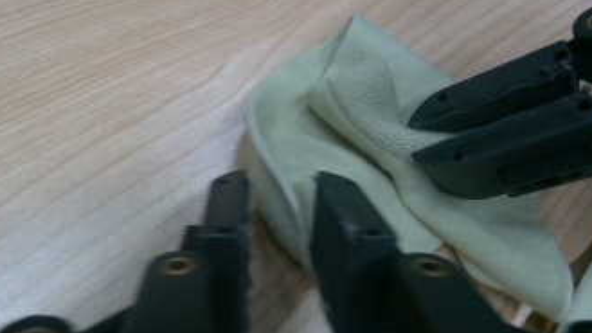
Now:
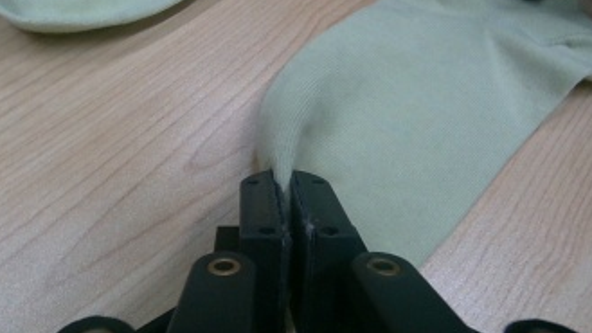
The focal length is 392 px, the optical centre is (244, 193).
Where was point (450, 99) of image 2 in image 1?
out of view
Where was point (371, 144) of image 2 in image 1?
out of view
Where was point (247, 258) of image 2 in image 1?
on the gripper
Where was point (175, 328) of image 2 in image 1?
on the gripper
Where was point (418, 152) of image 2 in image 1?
out of view
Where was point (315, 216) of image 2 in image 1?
on the gripper
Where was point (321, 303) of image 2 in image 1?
on the gripper
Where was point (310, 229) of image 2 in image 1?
on the gripper
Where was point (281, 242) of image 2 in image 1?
on the gripper
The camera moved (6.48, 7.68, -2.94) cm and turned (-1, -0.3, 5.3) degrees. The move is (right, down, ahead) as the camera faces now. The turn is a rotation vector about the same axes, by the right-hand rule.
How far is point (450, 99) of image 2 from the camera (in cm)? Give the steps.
In image 1: out of view, so can't triangulate
Depth by eye ≈ 13.0 cm
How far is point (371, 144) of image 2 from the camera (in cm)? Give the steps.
In image 1: out of view, so can't triangulate
Depth by eye ≈ 11.5 cm
